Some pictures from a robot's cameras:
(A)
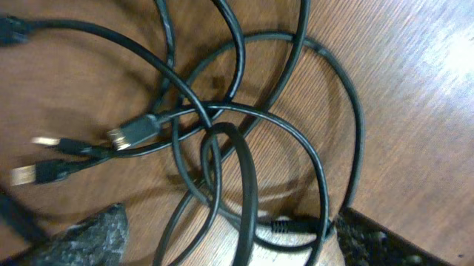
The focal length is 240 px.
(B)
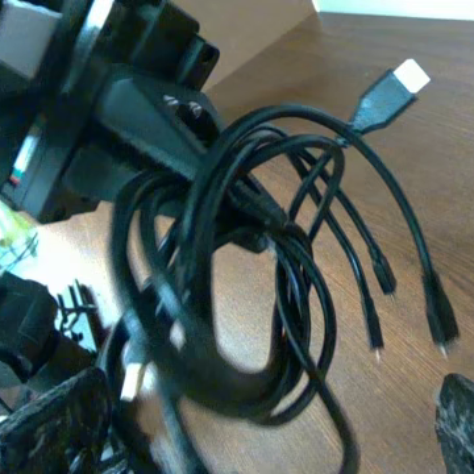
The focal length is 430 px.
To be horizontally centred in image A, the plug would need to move right.
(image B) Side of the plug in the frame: right.
